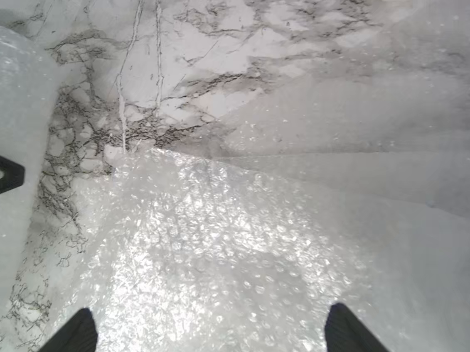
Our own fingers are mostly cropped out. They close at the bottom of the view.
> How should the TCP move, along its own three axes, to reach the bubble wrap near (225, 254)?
right: 0.8 in, down: 3.4 in, forward: 5.1 in
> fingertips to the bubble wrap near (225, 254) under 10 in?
yes
